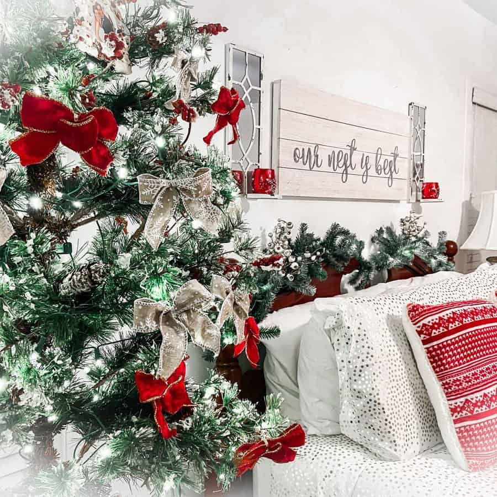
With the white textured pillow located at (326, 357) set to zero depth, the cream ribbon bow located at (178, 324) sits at -0.91m.
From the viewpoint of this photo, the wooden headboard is 3.10m away.
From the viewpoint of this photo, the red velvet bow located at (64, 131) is 1.56m away.
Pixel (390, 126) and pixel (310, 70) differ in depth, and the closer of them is pixel (310, 70).
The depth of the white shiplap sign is 3.48m.
